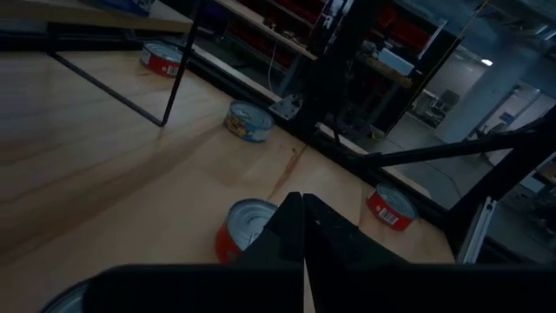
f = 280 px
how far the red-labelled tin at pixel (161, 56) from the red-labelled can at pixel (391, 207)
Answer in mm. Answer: Around 488 mm.
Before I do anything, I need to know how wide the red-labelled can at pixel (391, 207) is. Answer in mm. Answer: Around 76 mm.
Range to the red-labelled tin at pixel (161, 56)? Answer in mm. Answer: Around 517 mm.
